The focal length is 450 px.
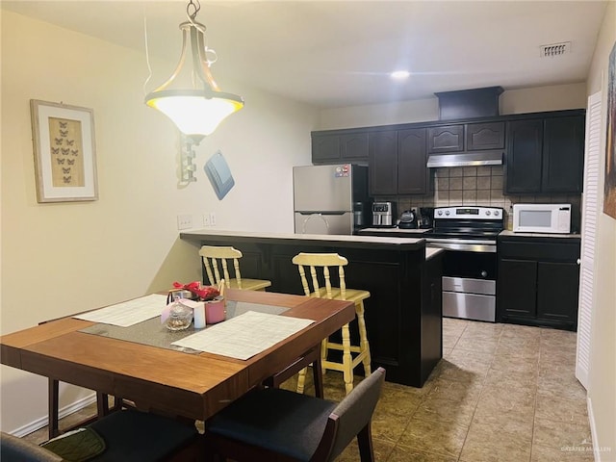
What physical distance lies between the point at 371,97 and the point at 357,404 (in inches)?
168

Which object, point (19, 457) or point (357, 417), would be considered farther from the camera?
point (357, 417)

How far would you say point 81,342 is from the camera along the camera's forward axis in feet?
5.53

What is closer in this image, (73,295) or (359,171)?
(73,295)

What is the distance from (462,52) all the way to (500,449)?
2.66 m

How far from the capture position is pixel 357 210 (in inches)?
200

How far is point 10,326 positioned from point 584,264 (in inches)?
139

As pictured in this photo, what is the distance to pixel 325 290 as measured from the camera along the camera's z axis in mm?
2947

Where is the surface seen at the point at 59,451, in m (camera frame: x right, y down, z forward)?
(-0.78, 0.70, 1.41)

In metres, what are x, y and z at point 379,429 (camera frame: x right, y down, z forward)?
(0.40, 1.12, 2.51)

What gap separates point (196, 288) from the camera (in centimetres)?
195

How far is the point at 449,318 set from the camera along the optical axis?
4629mm

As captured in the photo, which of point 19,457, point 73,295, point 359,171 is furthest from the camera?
point 359,171

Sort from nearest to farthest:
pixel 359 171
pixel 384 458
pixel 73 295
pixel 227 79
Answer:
pixel 384 458 < pixel 73 295 < pixel 227 79 < pixel 359 171

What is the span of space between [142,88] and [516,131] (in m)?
3.51

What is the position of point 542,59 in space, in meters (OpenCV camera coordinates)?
(1.87, -1.37, 3.55)

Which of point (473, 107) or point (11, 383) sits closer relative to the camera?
point (11, 383)

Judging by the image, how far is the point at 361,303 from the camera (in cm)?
286

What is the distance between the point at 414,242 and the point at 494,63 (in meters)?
1.87

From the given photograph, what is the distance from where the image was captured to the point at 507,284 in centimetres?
435

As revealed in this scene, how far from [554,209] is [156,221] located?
3.64 meters

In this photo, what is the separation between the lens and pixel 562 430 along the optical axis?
246cm

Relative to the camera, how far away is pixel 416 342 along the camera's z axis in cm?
296
